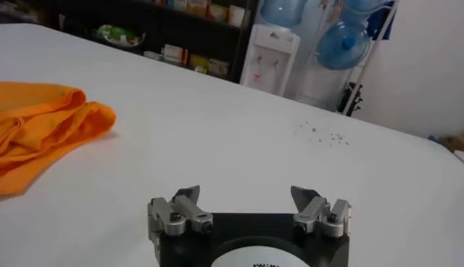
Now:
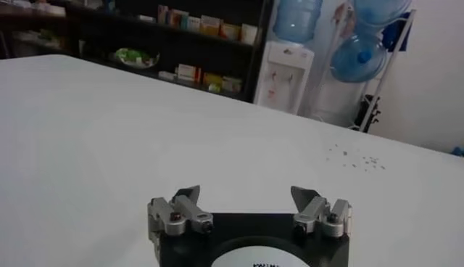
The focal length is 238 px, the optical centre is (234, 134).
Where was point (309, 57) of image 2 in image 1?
[296, 42]
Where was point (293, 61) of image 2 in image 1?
[279, 45]
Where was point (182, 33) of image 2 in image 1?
[169, 12]
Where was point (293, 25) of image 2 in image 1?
[280, 8]
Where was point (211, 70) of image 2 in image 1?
[198, 51]
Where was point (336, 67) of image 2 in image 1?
[321, 53]
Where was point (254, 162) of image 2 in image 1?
[225, 133]
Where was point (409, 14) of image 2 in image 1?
[393, 2]
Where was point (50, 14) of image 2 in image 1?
out of view
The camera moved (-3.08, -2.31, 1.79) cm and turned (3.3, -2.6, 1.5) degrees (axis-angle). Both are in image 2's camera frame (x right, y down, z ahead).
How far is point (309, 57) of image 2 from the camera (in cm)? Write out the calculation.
In image 1: (296, 42)
Lens distortion: small
With the camera's turn undone = (296, 42) rotated by (-3.3, 2.6, -1.5) degrees = (304, 55)
Disparity in x = 304 - 309 = -5 px, too small to triangulate
Depth ≈ 140.8 cm
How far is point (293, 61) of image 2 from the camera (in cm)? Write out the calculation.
In image 1: (279, 45)
Lens distortion: small
With the camera's turn undone = (279, 45) rotated by (-3.3, 2.6, -1.5) degrees = (287, 58)
Disparity in x = 287 - 293 = -6 px, too small to triangulate
Depth ≈ 142.8 cm
